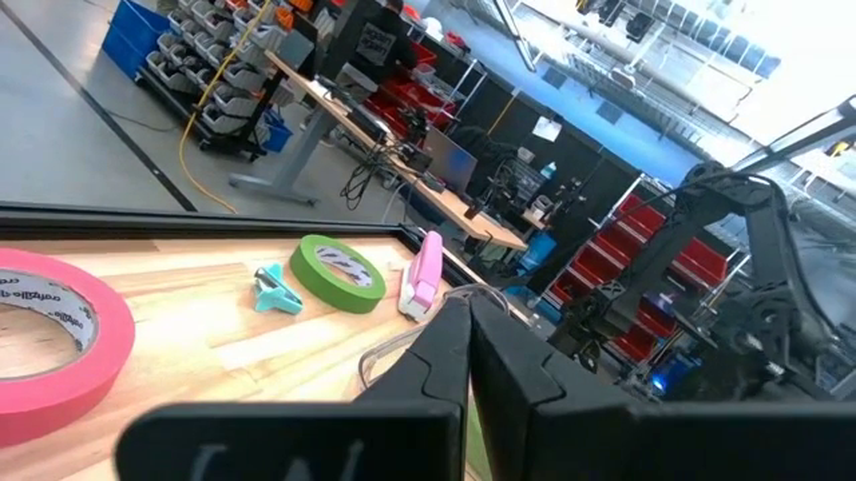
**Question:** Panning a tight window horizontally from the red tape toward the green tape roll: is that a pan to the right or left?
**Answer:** Right

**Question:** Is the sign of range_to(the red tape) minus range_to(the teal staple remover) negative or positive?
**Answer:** Negative

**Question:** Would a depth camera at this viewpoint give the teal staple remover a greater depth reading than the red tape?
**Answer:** Yes

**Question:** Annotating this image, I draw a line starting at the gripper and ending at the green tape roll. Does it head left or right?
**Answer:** Left

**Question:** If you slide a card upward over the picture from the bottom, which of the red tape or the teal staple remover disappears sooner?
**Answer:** The red tape

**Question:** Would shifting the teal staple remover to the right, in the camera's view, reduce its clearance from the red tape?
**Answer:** No

